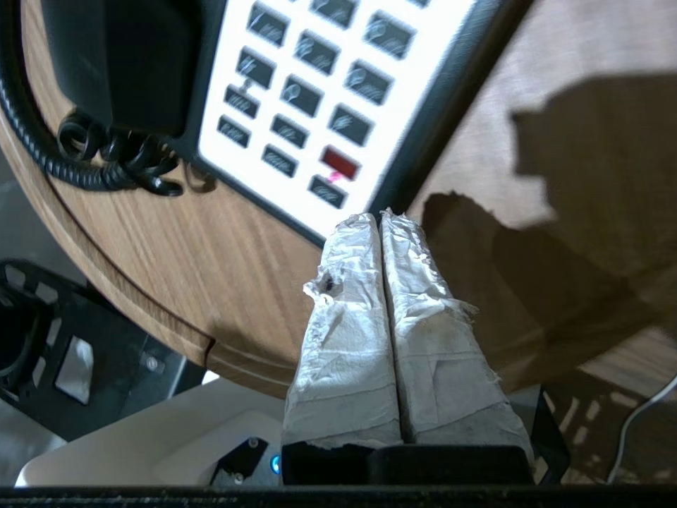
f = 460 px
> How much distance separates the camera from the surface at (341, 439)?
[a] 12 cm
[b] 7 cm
[b]
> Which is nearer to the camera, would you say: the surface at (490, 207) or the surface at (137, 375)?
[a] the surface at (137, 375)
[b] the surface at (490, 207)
[b]
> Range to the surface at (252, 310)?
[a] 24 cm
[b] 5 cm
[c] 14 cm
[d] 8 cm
[a]
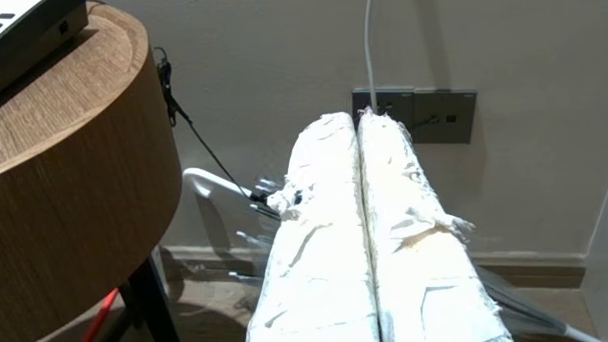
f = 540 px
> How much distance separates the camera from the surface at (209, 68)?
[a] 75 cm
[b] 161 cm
[a]
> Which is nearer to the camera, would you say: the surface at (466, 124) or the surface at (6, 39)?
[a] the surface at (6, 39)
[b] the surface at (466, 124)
[a]
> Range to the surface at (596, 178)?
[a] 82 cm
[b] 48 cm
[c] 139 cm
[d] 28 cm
[a]
